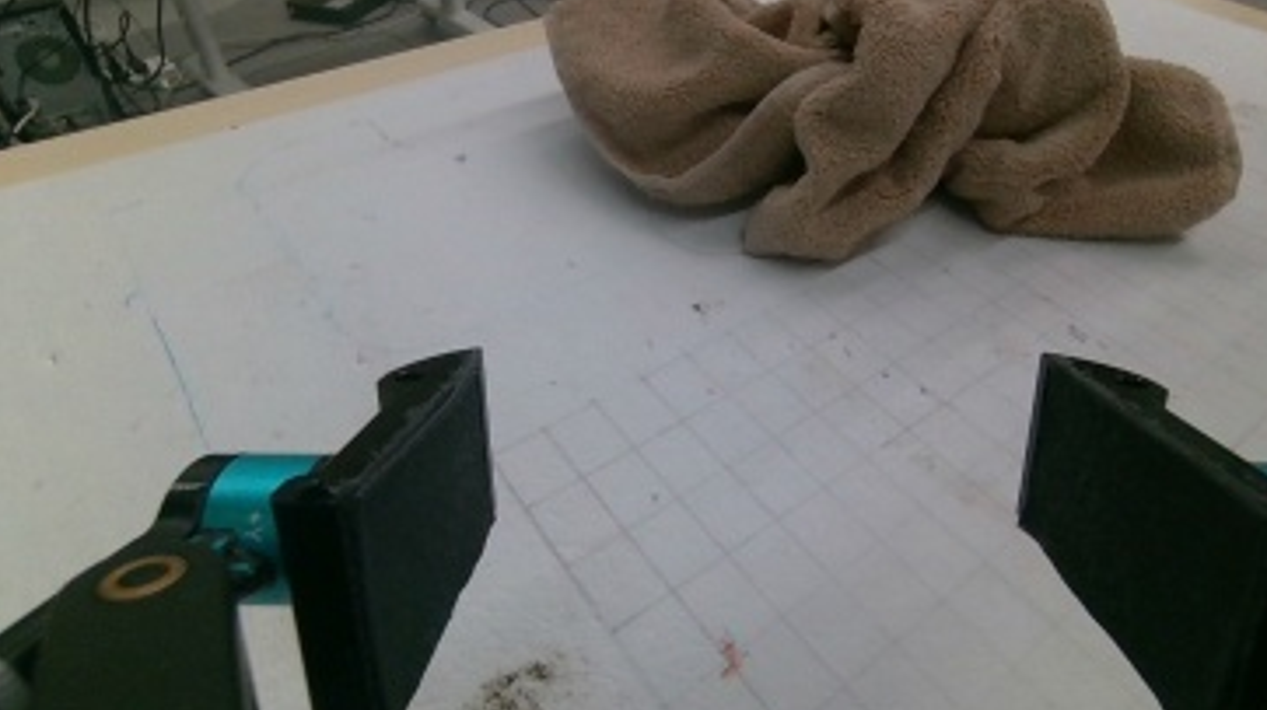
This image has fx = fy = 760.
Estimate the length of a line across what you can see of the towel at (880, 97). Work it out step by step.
Real size ~ 26.2 cm
Edges: (582, 119), (1199, 74)
Size in the image = sqrt((1199 - 582)**2 + (119 - 74)**2) = 619 px
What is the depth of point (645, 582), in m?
0.213
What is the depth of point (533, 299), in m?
0.297
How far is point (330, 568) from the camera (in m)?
0.068
